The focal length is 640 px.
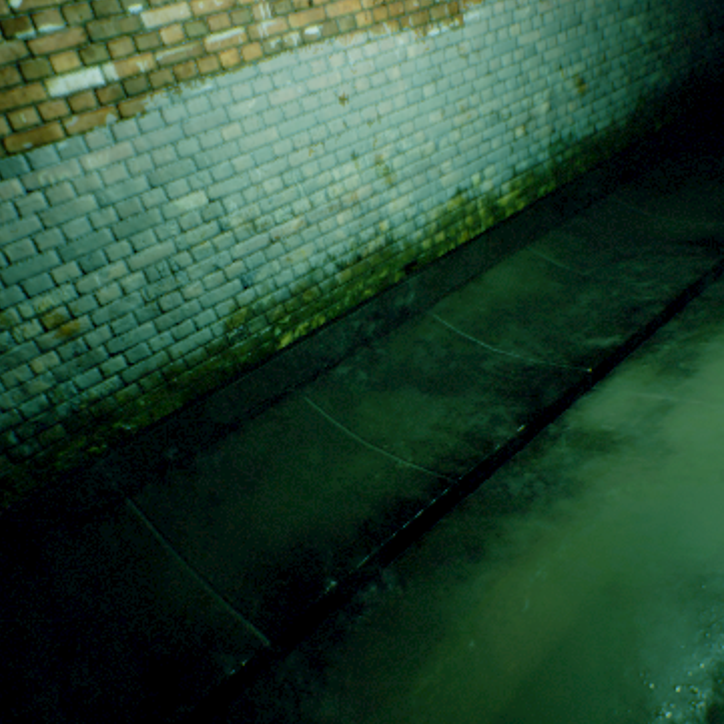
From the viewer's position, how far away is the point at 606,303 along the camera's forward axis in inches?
188

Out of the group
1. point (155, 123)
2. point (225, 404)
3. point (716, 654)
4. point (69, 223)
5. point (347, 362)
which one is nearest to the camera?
point (716, 654)

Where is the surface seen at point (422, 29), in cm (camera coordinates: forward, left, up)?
(479, -41, 234)

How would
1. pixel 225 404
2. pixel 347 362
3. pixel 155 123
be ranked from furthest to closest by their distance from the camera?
pixel 347 362
pixel 225 404
pixel 155 123

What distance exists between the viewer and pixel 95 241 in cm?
346

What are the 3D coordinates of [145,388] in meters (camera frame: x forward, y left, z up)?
(3.71, 1.28, -0.16)

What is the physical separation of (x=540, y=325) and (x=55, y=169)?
3235 mm

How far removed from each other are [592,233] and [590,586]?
386 centimetres

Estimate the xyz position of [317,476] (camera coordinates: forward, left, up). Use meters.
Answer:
(3.64, 0.26, -0.67)

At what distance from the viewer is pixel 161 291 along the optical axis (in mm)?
3728

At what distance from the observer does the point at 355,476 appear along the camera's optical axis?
3576 mm

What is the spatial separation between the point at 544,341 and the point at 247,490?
2.26 metres

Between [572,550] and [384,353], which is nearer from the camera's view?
[572,550]

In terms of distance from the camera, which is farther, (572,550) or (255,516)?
(255,516)

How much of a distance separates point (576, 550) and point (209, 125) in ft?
9.97

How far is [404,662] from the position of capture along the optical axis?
8.19 ft

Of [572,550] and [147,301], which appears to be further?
[147,301]

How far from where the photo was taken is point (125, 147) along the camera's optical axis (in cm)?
352

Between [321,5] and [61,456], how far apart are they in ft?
10.4

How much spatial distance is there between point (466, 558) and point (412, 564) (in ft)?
0.86

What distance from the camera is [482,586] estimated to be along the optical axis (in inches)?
109

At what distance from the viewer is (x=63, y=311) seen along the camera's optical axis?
11.1 ft

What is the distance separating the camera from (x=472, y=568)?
2878mm
